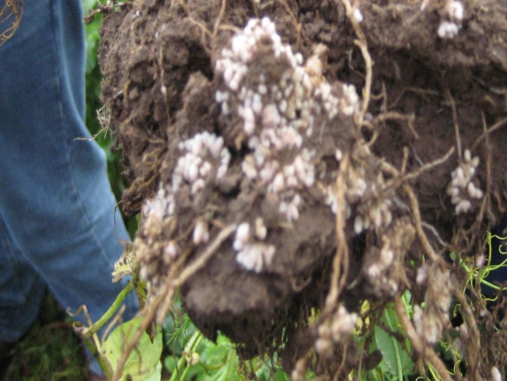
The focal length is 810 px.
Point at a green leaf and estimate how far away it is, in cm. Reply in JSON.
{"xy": [137, 356], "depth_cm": 41.5}
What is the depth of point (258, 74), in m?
0.337
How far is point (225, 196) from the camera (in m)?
0.340
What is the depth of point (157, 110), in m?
0.367
